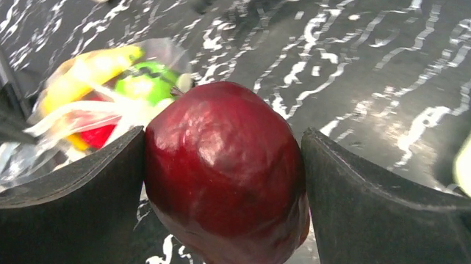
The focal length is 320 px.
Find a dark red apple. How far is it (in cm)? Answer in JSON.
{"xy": [225, 166], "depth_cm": 11.3}
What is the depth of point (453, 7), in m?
0.290
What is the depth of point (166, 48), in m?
0.426
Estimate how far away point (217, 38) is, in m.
0.407
